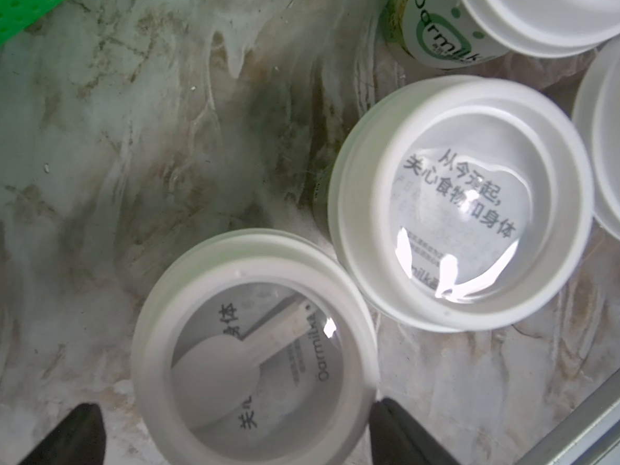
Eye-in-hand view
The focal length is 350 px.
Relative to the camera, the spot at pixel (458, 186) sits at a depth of 11.4 centimeters.
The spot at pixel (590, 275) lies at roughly 22.0 centimeters from the camera.
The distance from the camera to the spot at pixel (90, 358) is 15.1 centimeters.
